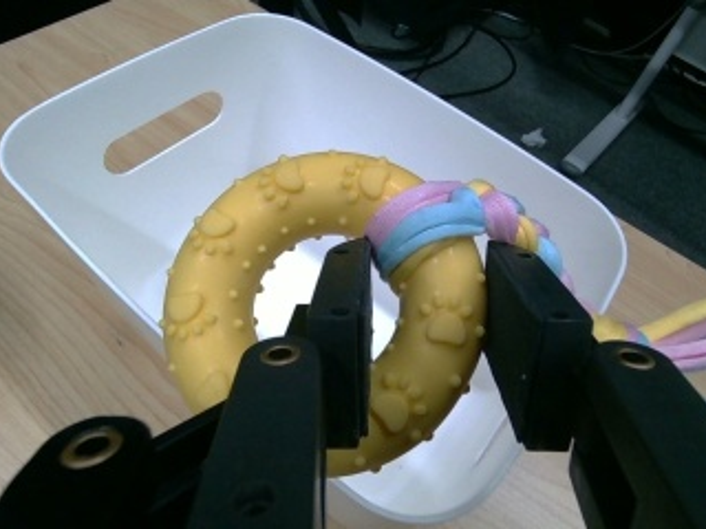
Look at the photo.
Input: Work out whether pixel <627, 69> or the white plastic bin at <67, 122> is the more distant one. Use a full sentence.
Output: Of pixel <627, 69> and the white plastic bin at <67, 122>, the one sitting further away is pixel <627, 69>.
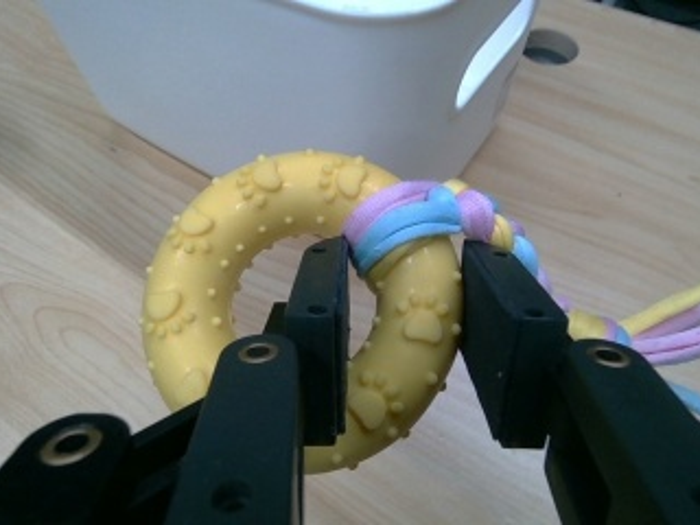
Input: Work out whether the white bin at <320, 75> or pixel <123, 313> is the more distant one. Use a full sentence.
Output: Of the white bin at <320, 75> and pixel <123, 313>, the one sitting further away is pixel <123, 313>.
